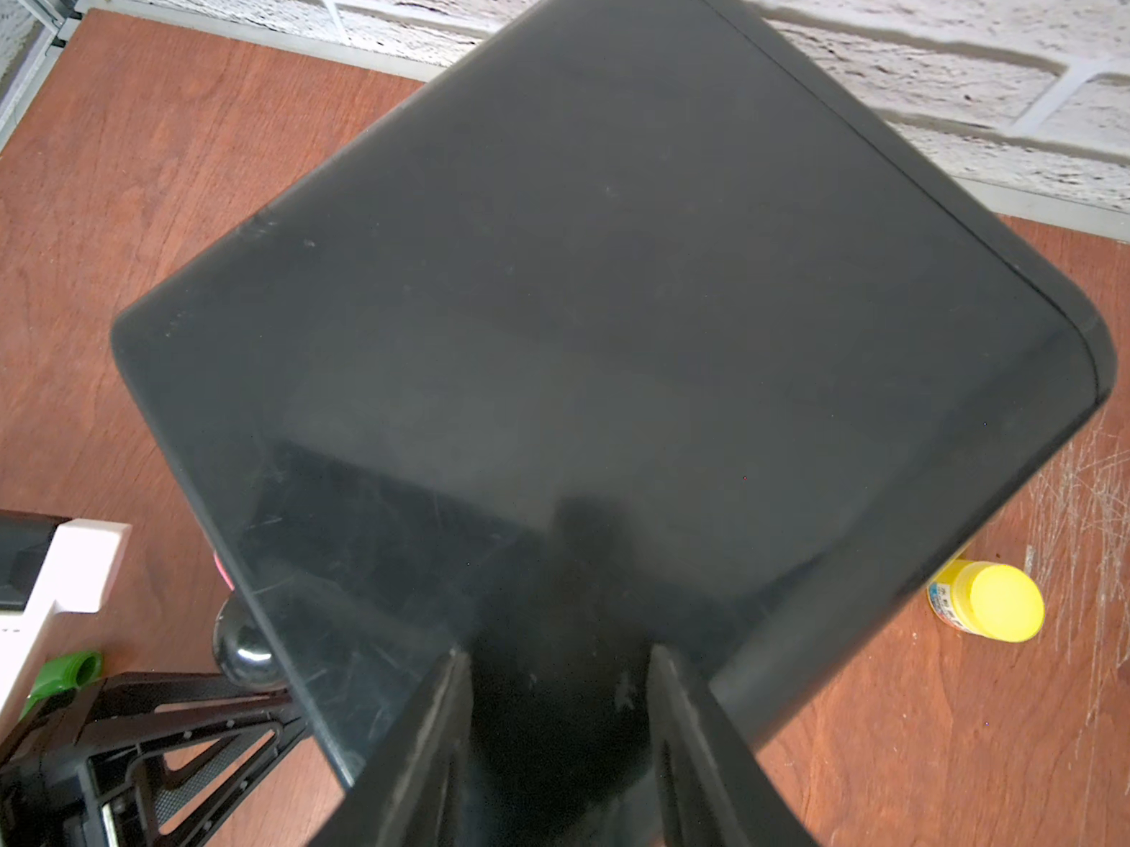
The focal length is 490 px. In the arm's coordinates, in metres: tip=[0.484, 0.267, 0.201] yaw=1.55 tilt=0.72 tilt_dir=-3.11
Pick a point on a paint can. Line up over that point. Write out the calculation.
Paint can: at (986, 601)
Where the gripper would land: (569, 686)
Error right in the image ≈ 0.195 m
Error up in the image ≈ 0.002 m
Image right, in the arm's axes = (cos(yaw), sin(yaw)) = (cos(1.55), sin(1.55)) = (0.021, 1.000)
Image up, in the arm's axes = (-sin(yaw), cos(yaw)) = (-1.000, 0.021)
Move = error right × image right + error up × image up = 0.195 × (0.021, 1.000) + 0.002 × (-1.000, 0.021) = (0.002, 0.195) m
Target = tip + move = (0.484, 0.267) + (0.002, 0.195) = (0.486, 0.462) m
Length of the move = √(0.002² + 0.195²) = 0.195 m
Lined up before moving (within 0.02 m)? 0.195 ≥ 0.02, so no
